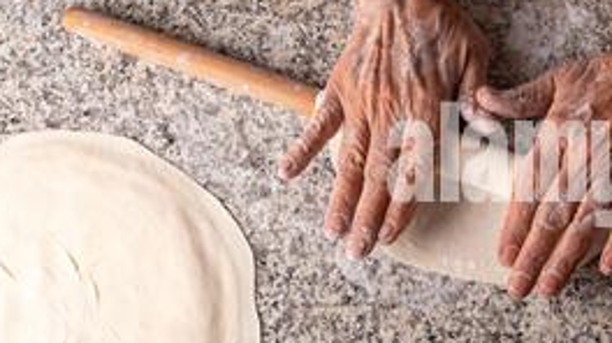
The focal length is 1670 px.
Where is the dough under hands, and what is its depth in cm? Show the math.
Location: (460, 216)
Endpoints: (439, 272), (485, 142)
Size in pixels = √((485 − 439)² + (272 − 142)²) = 138 px
True size ≈ 9.2 cm
Distance = focal length × true size / size in pixels = 1670 × 9.2 / 138 = 111.3 cm
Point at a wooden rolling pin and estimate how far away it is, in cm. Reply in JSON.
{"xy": [304, 105], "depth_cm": 113.4}
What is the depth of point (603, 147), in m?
1.09
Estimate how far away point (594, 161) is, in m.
1.08
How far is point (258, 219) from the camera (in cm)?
114.3
